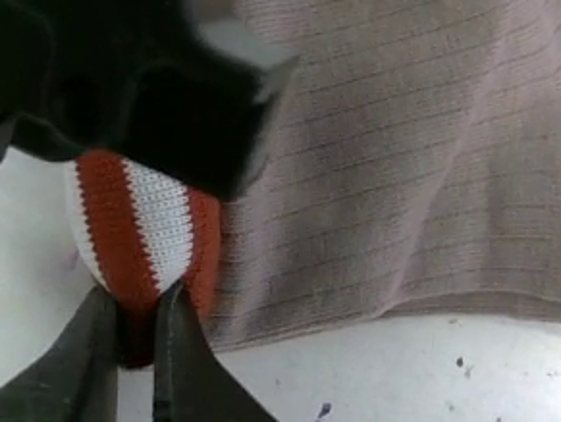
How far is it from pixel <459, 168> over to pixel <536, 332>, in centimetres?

4.1

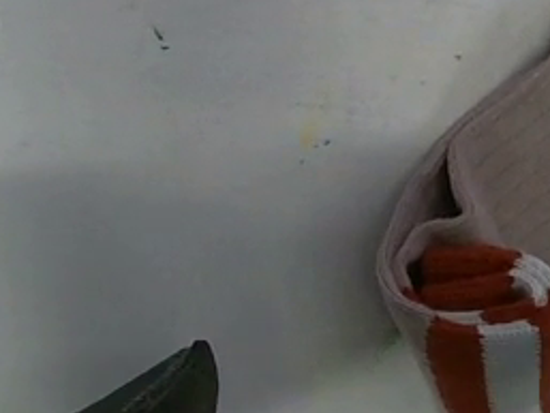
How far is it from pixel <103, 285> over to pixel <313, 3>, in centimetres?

6.1

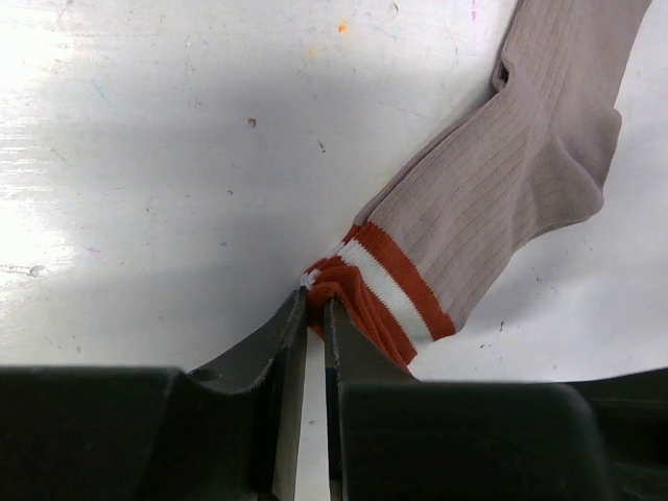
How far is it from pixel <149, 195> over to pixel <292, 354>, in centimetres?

6.3

